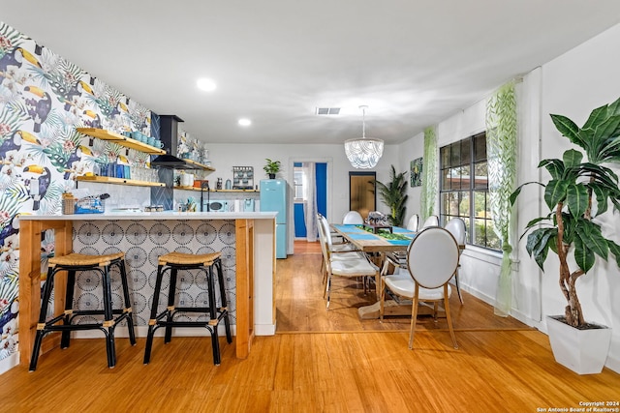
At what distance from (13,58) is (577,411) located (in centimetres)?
430

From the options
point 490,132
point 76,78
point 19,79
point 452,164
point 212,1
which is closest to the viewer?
point 212,1

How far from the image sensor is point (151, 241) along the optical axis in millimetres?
2676

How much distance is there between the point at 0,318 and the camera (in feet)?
7.13

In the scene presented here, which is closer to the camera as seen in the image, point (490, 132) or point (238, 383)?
point (238, 383)

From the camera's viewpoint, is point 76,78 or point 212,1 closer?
point 212,1

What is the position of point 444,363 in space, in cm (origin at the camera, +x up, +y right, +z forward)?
(-115, 98, 230)

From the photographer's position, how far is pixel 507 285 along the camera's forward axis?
10.5ft

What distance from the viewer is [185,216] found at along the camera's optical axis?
232cm

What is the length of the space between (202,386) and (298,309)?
4.95 feet

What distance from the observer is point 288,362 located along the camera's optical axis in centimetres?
232

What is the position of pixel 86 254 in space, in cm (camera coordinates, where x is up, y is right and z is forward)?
(-41, -187, 263)

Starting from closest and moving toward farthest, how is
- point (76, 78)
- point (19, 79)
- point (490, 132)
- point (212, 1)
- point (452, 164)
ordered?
1. point (212, 1)
2. point (19, 79)
3. point (76, 78)
4. point (490, 132)
5. point (452, 164)

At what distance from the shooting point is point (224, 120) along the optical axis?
486cm

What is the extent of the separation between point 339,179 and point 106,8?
542cm

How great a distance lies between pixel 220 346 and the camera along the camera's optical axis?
8.36ft

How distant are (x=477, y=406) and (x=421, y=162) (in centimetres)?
451

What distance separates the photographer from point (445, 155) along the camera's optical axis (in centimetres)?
493

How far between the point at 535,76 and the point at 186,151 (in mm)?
5125

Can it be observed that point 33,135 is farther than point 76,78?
No

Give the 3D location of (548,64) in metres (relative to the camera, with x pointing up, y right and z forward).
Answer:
(1.27, 2.13, 2.80)

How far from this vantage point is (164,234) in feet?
8.77

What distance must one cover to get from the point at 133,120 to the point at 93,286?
2170mm
